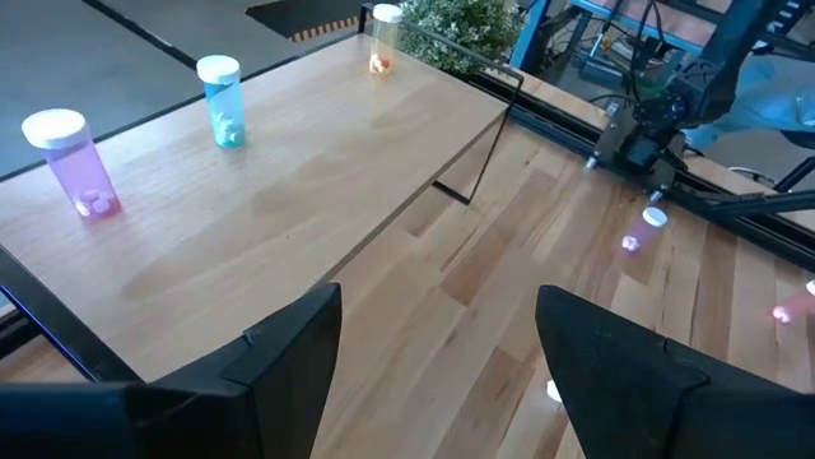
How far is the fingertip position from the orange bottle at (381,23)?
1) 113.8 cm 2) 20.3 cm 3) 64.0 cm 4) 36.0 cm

4

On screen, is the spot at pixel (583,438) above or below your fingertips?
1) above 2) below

2

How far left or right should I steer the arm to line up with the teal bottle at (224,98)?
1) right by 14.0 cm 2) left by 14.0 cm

2

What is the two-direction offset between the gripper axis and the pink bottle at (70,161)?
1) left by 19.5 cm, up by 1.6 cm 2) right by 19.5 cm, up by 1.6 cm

1

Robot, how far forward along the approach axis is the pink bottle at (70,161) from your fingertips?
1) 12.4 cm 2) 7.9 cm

1

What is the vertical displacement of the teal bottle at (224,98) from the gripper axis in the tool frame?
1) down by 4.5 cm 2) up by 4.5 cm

2

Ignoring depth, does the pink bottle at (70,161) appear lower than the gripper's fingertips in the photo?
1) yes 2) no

2

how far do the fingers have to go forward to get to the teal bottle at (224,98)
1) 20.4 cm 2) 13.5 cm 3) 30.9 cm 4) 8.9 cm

1

